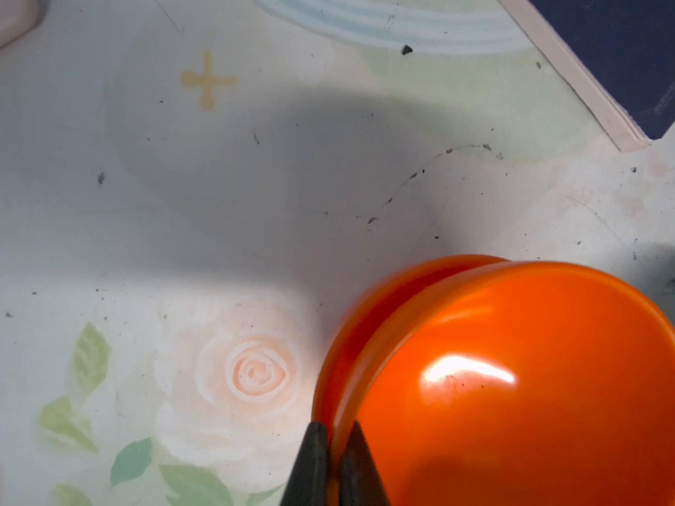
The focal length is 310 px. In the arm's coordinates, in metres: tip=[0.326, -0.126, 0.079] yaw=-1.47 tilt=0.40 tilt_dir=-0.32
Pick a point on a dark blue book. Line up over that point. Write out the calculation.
Dark blue book: pixel (634, 21)
Where the gripper would land: (314, 334)
Offset right in the picture: about 0.155 m
Offset up in the picture: about 0.144 m
Picture right, in the arm's axes = (cos(yaw), sin(yaw)) = (cos(-1.47), sin(-1.47)) = (0.101, -0.995)
Picture up, in the arm's axes = (-sin(yaw), cos(yaw)) = (0.995, 0.101)
Move = offset right * picture right + offset up * picture up = 0.155 * (0.101, -0.995) + 0.144 * (0.995, 0.101) = (0.159, -0.140) m
Target = tip + move = (0.326, -0.126) + (0.159, -0.140) = (0.485, -0.266) m
Distance to move = sqrt(0.159^2 + (-0.140)^2) = 0.212 m
Lined up before the move (within 0.02 m)? 0.212 >= 0.02, so no
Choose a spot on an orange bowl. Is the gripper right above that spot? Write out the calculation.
Orange bowl: pixel (514, 380)
Where the gripper would land: (314, 334)
Offset right in the picture: about 0.078 m
Offset up in the picture: about -0.007 m
Picture right, in the arm's axes = (cos(yaw), sin(yaw)) = (cos(-1.47), sin(-1.47)) = (0.101, -0.995)
Picture up, in the arm's axes = (-sin(yaw), cos(yaw)) = (0.995, 0.101)
Move = offset right * picture right + offset up * picture up = 0.078 * (0.101, -0.995) + (-0.007) * (0.995, 0.101) = (0.001, -0.078) m
Target = tip + move = (0.326, -0.126) + (0.001, -0.078) = (0.327, -0.204) m
Distance to move = sqrt(0.001^2 + (-0.078)^2) = 0.078 m
Lined up (within 0.02 m)? 0.078 >= 0.02, so no
